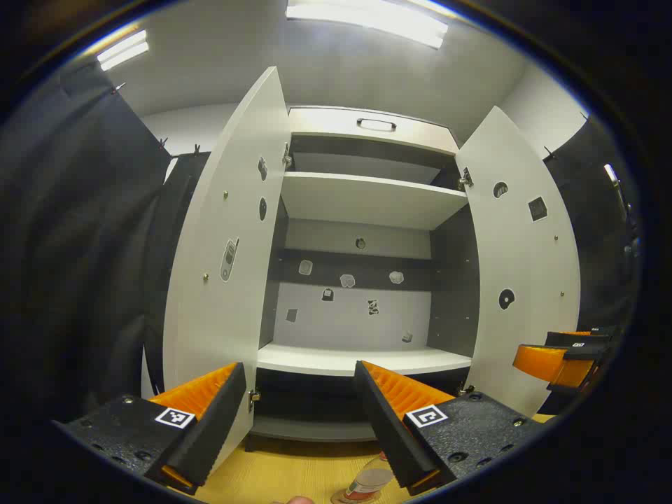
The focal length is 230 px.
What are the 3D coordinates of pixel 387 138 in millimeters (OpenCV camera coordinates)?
(141, -320, 490)

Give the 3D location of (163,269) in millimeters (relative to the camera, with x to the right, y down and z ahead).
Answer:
(-699, 83, 716)

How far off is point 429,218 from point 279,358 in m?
0.57

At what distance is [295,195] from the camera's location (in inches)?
21.25

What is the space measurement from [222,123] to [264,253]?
1870mm

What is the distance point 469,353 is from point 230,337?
49.8 centimetres

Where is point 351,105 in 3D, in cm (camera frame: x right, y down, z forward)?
(21.4, -151.3, 164.0)

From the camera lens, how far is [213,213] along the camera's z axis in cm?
17.4

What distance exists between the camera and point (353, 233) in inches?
27.50

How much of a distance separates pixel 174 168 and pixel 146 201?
30.0 cm

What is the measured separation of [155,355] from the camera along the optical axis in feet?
1.98

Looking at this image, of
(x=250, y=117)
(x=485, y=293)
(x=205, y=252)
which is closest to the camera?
(x=205, y=252)

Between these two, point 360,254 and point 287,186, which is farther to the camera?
point 360,254

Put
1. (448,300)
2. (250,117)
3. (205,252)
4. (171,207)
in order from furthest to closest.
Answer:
(171,207) > (448,300) > (250,117) > (205,252)

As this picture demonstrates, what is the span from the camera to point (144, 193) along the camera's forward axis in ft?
2.17

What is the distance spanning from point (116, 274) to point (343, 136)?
89.5 centimetres

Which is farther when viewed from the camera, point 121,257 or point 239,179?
point 121,257

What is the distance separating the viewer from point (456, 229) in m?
0.56

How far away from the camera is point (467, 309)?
0.46 m

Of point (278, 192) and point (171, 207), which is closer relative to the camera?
point (278, 192)

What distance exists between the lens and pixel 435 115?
5.202ft

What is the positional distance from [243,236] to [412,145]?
50.2cm

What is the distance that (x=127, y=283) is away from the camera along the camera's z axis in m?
0.55
